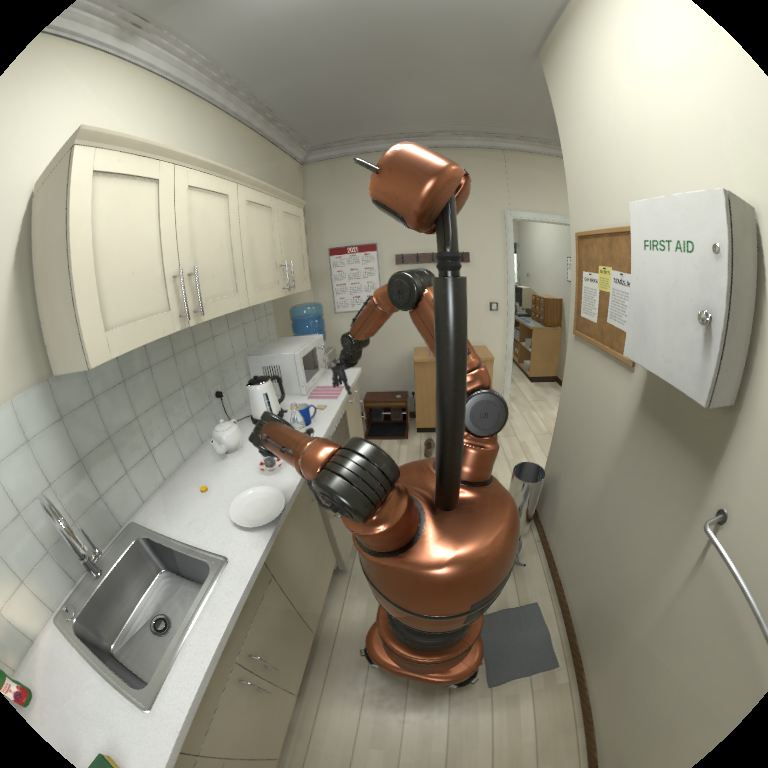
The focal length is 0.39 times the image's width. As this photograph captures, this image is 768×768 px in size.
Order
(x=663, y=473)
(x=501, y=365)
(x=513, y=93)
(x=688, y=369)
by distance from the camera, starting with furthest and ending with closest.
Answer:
(x=501, y=365) → (x=513, y=93) → (x=663, y=473) → (x=688, y=369)

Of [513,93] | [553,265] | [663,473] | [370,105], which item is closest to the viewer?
[663,473]

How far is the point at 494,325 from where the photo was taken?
2.749 m

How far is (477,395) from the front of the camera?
607 millimetres

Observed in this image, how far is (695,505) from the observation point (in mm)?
431

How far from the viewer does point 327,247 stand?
2.642 m

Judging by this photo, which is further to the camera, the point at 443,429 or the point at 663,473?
the point at 663,473

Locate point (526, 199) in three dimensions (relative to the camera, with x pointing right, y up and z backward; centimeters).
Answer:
(135.9, 176.0, -222.0)

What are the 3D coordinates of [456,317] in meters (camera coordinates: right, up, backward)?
(0.105, 0.096, -0.413)

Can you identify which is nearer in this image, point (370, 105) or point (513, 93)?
point (513, 93)

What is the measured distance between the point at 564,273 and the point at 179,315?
4.088 meters

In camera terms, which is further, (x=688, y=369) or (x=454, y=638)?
(x=454, y=638)

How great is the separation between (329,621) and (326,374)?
5.159 ft

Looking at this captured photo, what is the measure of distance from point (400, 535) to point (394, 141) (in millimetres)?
2991

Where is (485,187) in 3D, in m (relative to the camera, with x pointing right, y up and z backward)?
(0.950, 1.838, -2.239)

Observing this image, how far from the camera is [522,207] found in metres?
2.260

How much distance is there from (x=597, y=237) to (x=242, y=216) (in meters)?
1.508

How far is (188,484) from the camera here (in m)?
0.966

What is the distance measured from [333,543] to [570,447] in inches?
52.47

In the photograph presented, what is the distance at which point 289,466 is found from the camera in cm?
108.5

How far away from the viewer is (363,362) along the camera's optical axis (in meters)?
3.062

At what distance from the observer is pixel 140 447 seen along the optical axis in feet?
2.834

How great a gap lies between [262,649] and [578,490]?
1.485m
